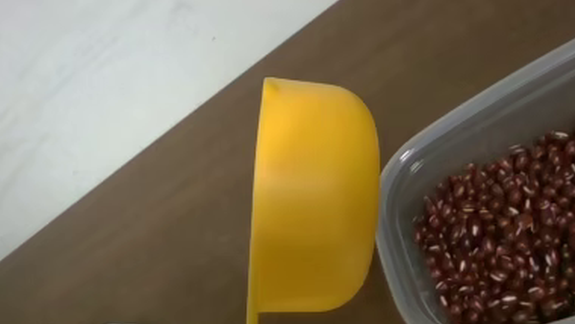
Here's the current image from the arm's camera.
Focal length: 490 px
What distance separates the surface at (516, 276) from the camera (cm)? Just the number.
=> 20.8
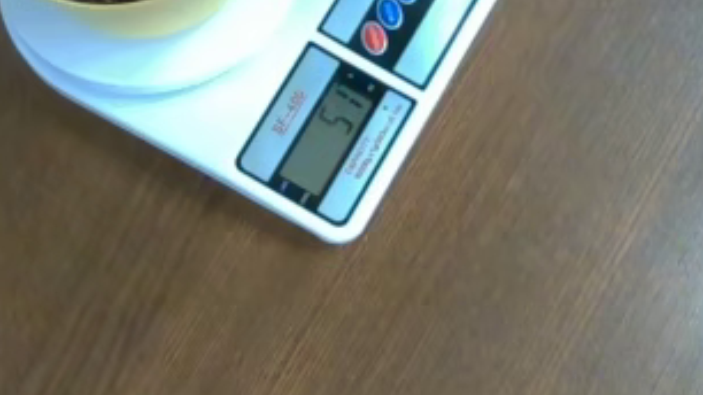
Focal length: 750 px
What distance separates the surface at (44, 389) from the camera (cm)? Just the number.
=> 31.9
